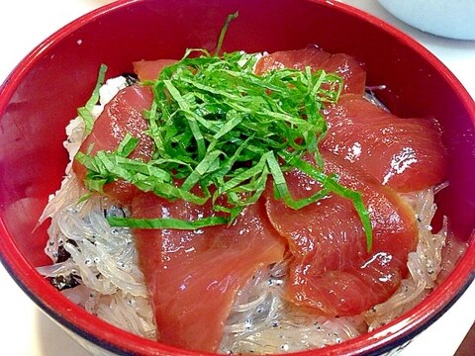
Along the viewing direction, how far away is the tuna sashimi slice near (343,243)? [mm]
I'd estimate 257 millimetres.

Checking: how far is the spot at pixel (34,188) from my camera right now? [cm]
The spot at pixel (34,188) sits about 28.9 centimetres away.

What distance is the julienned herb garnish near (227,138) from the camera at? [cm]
26.2 centimetres from the camera.

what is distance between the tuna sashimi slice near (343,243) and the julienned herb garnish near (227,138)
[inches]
~1.6 inches

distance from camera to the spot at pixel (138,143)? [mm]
272 millimetres or so.

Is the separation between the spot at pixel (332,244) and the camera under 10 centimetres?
Nope.

